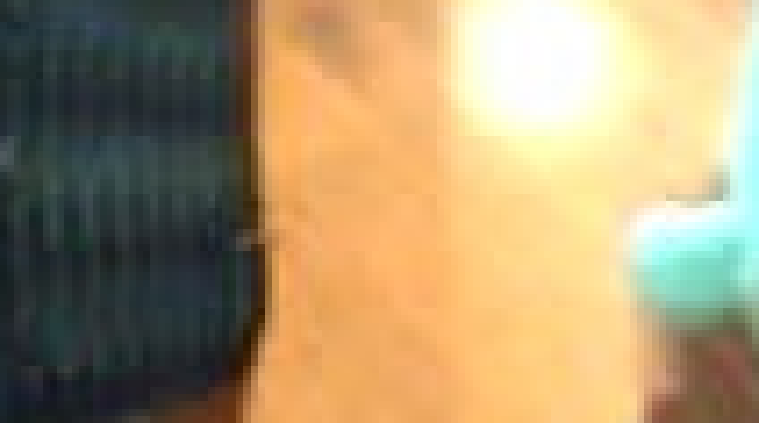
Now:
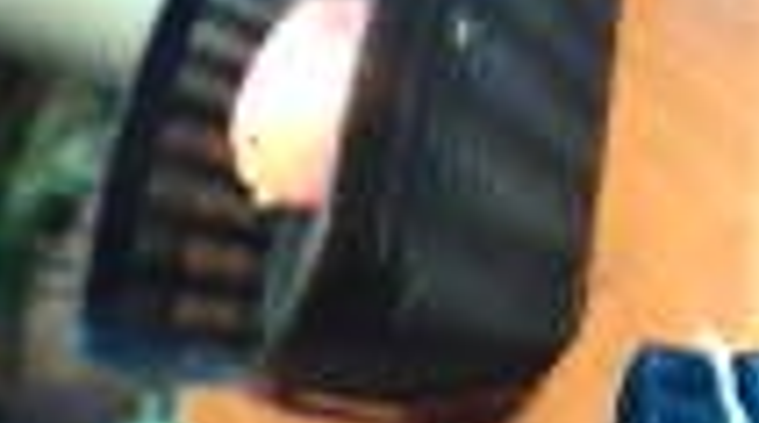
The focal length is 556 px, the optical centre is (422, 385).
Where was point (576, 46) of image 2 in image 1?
out of view
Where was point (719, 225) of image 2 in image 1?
[396, 132]
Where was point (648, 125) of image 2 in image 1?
[286, 0]
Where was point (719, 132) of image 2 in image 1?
out of view
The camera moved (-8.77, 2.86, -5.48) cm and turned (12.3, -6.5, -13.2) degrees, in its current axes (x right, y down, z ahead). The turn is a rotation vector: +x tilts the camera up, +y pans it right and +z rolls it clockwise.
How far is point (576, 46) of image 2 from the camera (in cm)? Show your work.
Same point in image 1: out of view, so can't triangulate
Estimated depth ≈ 18.3 cm
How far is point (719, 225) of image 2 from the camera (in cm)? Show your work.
Same point in image 1: (396, 132)
Lens distortion: too large to triangulate
Estimated depth ≈ 17.9 cm
